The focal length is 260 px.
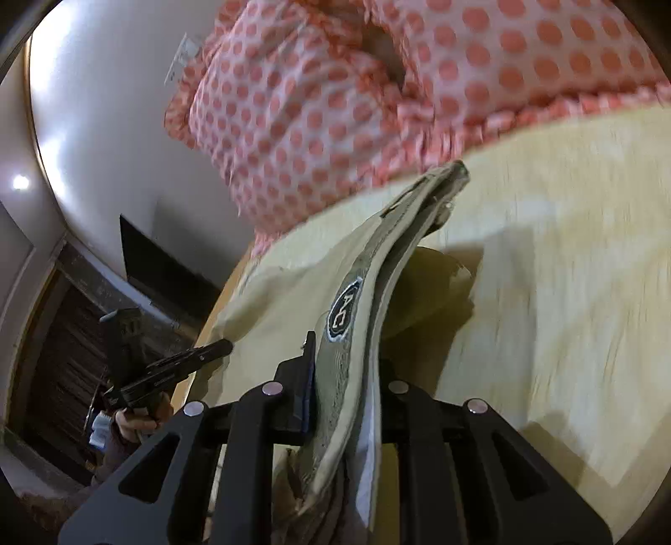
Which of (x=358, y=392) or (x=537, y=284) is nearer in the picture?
(x=358, y=392)

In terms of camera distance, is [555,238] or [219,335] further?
[219,335]

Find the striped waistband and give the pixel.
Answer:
[357,302]

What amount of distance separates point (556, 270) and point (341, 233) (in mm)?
260

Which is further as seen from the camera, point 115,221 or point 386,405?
point 115,221

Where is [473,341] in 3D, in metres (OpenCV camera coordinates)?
(0.076, 0.037, 0.124)

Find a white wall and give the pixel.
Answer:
[105,125]

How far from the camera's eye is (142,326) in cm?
26.2

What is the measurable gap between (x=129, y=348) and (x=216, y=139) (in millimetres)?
425

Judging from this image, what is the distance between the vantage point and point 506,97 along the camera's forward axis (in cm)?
17.7

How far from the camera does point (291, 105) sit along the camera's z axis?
326 millimetres

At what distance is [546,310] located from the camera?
0.325 feet

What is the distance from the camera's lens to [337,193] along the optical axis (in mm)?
387

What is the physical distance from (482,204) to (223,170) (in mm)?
514

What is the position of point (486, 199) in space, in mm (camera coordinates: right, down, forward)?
(122, -59, 176)

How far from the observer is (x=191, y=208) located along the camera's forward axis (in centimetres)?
83.9

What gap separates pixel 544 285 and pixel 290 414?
138 millimetres

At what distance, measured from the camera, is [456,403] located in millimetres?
110

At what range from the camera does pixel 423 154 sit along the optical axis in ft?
0.89
